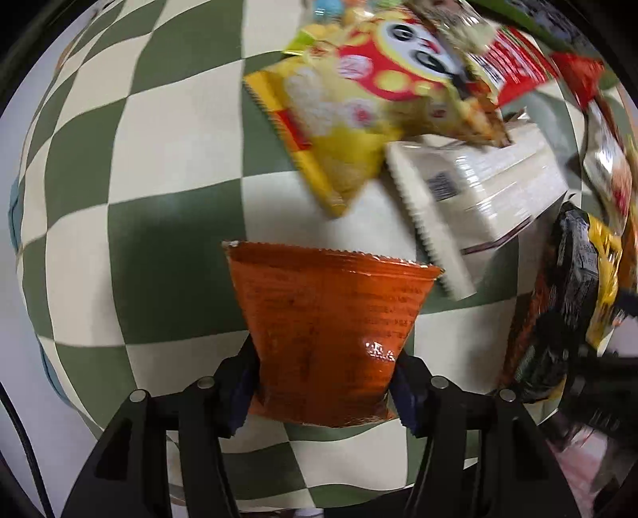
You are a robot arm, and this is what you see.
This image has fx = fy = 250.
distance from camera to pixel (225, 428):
5.6cm.
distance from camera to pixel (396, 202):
11.5cm.
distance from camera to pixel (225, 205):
10.6cm.
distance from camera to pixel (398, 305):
7.1cm.
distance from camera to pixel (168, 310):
10.5cm.
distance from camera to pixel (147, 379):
10.3cm.
